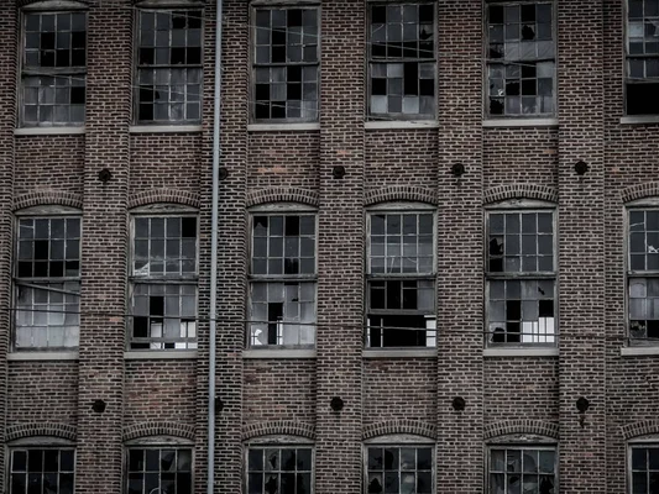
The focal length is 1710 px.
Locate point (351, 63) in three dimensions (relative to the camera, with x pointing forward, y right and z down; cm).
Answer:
(2894, 38, -311)

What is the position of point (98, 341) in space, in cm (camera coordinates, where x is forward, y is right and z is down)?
(2857, -387, 158)

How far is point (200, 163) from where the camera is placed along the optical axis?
29.0m

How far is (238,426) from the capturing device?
28105 millimetres

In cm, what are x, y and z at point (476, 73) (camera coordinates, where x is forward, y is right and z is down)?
(2866, 247, -292)

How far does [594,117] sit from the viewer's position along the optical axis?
2827cm

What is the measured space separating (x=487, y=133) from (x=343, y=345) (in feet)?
14.1

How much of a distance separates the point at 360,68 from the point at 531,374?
5916mm

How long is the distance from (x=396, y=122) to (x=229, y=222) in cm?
327

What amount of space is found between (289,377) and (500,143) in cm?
524

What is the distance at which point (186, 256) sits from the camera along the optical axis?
28.8m

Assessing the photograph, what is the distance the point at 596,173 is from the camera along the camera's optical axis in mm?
28080

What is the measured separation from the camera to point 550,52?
28.7 metres

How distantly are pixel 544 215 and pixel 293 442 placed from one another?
5.59 meters

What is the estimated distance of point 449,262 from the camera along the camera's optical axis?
28.2 metres

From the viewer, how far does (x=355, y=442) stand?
2789 cm

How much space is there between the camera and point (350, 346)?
2817 cm

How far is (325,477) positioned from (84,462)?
402 centimetres
